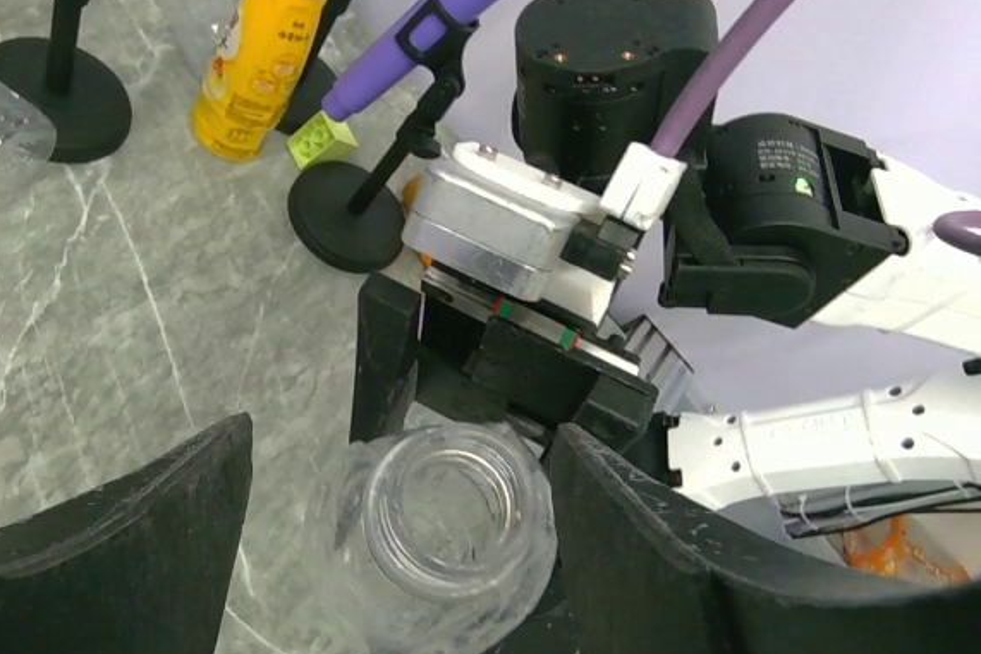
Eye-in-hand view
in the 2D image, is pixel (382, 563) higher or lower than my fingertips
lower

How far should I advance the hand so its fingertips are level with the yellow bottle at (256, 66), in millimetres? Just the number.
399

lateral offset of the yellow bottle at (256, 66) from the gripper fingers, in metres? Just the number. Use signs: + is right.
-0.128

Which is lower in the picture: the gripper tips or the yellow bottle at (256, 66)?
the gripper tips

